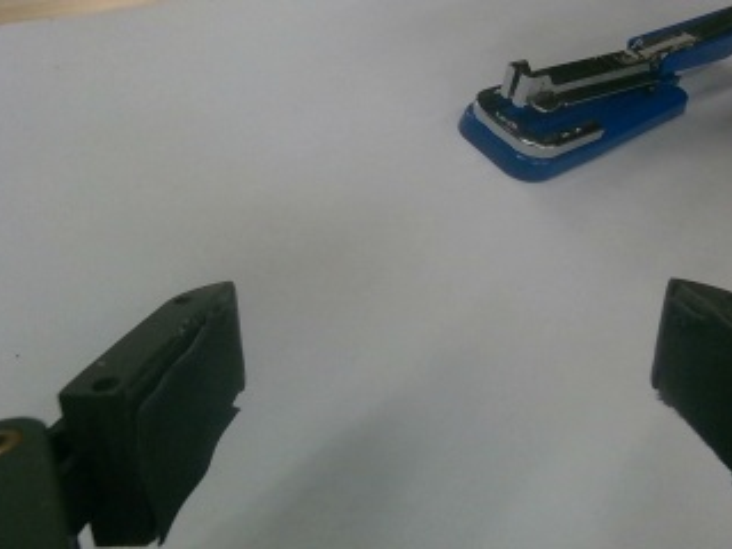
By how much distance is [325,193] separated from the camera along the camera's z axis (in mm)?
214

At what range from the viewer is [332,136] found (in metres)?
0.240

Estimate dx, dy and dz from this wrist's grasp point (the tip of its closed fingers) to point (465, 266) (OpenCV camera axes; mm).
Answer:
(22, -11, 79)

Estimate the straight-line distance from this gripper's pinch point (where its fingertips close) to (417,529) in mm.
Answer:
64

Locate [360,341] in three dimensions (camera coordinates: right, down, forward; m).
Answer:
(-0.002, 0.023, 0.168)

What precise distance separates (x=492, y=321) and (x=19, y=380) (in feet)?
0.497

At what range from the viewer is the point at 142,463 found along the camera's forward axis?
2.57 inches

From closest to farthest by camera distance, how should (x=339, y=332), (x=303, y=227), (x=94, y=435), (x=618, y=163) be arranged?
(x=94, y=435) < (x=339, y=332) < (x=303, y=227) < (x=618, y=163)

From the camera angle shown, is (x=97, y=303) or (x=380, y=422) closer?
(x=380, y=422)

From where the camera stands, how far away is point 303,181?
0.716ft

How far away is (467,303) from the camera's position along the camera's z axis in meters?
0.180

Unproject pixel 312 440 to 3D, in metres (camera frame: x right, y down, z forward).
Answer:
(-0.016, 0.049, 0.146)

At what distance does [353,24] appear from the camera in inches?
12.47

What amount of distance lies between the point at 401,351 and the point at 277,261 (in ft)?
0.192

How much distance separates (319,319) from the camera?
0.173m

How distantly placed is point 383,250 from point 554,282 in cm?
6.8

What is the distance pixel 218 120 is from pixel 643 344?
21.0 centimetres

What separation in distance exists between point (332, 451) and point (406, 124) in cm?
16.8

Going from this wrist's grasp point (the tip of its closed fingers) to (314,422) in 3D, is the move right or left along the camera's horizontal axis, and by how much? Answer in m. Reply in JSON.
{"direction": "left", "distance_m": 0.032}

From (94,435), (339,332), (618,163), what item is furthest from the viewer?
(618,163)

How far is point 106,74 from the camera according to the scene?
26.3 cm

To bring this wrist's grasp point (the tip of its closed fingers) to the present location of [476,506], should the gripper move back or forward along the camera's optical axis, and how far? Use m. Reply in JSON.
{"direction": "forward", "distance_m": 0.023}

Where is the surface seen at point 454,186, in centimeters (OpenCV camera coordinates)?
(4.0, -4.0, 22.1)

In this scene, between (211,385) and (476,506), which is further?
(476,506)

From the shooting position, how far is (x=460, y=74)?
28.5 centimetres

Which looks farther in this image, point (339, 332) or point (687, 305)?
point (339, 332)

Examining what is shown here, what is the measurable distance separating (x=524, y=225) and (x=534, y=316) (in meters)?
0.048
